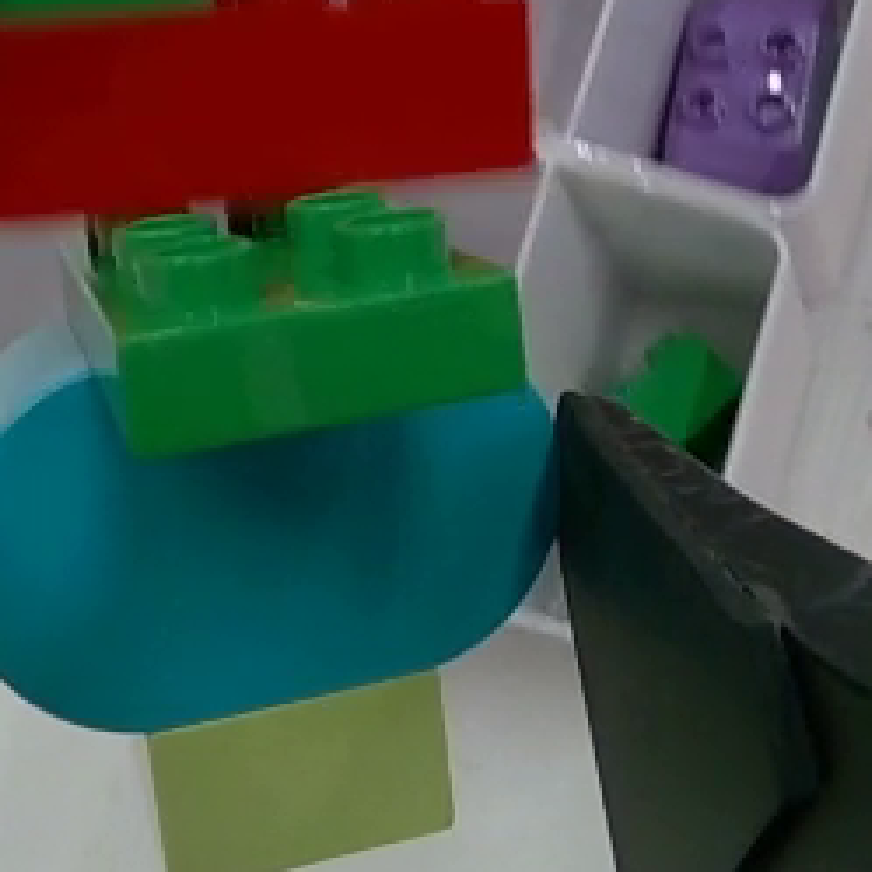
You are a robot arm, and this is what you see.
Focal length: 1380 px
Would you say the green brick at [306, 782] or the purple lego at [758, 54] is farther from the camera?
The purple lego is further away.
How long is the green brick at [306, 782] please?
That's around 3.1 cm.
